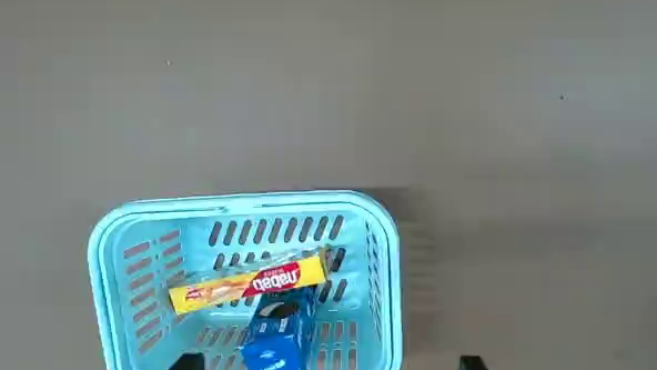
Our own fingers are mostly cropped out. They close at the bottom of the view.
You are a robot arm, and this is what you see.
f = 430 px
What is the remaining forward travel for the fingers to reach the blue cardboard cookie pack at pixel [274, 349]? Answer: 0.294 m
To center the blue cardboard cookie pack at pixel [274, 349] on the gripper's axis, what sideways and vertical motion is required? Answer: 0.086 m left / 0.125 m down
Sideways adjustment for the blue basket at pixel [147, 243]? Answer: 0.252 m left
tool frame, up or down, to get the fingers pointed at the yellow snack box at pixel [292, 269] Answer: down
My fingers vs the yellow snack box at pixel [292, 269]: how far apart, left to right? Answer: 0.078 m left
